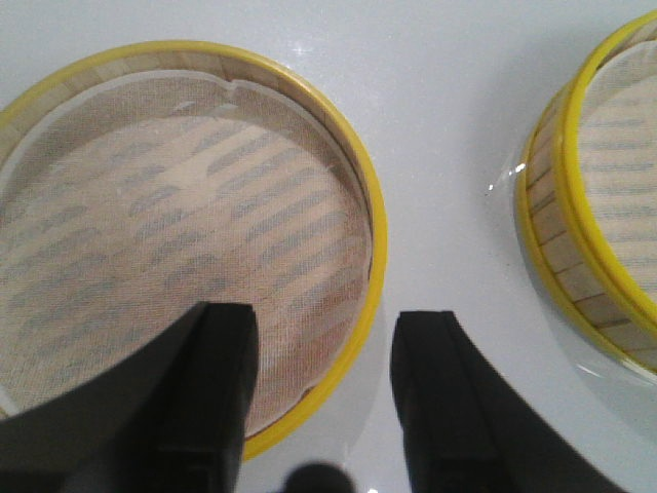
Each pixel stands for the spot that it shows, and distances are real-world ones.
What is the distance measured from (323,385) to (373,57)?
0.226 m

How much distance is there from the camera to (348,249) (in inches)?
11.14

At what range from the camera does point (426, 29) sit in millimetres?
357

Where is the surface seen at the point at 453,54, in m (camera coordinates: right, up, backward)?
(0.086, 0.117, -0.351)

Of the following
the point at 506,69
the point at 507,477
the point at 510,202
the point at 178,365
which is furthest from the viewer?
the point at 506,69

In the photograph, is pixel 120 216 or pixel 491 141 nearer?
pixel 120 216

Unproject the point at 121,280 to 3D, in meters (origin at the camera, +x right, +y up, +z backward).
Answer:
(-0.118, -0.032, -0.287)

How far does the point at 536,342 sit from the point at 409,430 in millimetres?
232

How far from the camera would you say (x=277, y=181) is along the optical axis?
299 millimetres

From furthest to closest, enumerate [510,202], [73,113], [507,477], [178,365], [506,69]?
[506,69] → [510,202] → [73,113] → [178,365] → [507,477]

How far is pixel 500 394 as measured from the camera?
0.084 metres

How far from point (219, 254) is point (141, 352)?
0.205 m

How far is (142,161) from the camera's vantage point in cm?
30.4

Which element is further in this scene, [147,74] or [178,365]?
[147,74]

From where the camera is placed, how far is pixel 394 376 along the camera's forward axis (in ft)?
0.361

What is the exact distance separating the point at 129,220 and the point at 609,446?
0.977 ft

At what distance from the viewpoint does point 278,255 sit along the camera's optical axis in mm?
291

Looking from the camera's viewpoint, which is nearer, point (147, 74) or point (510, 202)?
point (147, 74)

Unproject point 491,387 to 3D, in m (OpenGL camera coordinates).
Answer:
(0.027, -0.028, -0.086)

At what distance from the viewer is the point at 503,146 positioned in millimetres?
330

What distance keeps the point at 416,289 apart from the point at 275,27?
0.206 m

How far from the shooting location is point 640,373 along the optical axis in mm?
288

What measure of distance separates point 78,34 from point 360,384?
0.988 feet
